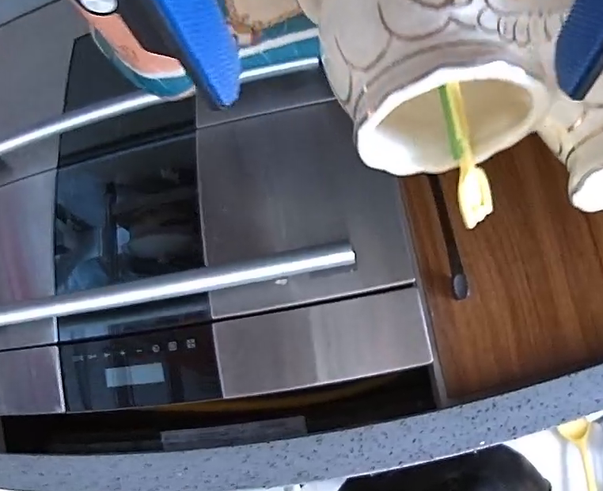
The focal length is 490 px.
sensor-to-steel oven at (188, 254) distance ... 48.7cm.
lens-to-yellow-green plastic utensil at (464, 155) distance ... 20.5cm.
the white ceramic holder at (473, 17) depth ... 15.3cm.
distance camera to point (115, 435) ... 52.0cm.
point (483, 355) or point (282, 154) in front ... Point (483, 355).
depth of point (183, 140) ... 53.0cm.
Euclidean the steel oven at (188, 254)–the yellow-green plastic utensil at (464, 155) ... 34.1cm.
